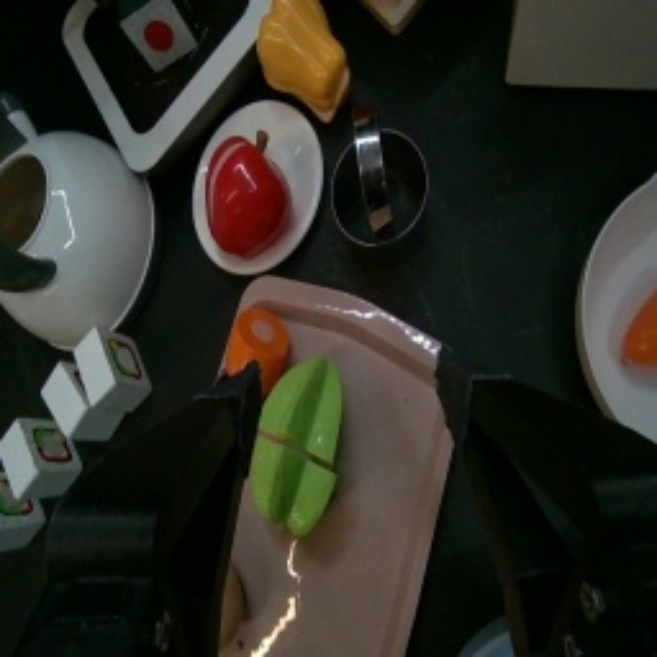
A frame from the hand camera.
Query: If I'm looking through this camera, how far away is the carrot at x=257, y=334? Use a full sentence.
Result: The estimated depth of the carrot at x=257, y=334 from the camera is 25.6 cm.
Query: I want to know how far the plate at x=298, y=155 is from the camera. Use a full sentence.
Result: Judging by eye, the plate at x=298, y=155 is 29.4 cm from the camera.
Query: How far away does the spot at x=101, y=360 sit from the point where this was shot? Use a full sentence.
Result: The depth of the spot at x=101, y=360 is 27.6 cm.
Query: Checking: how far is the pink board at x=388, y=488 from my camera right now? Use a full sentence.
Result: The distance from the camera to the pink board at x=388, y=488 is 24.4 cm.
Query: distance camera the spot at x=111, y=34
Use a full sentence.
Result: The z-distance from the camera to the spot at x=111, y=34 is 32.9 cm.
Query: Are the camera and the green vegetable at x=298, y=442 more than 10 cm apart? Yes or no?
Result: Yes
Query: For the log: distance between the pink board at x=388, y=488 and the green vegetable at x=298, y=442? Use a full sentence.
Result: The estimated distance from the green vegetable at x=298, y=442 to the pink board at x=388, y=488 is 6.1 cm.
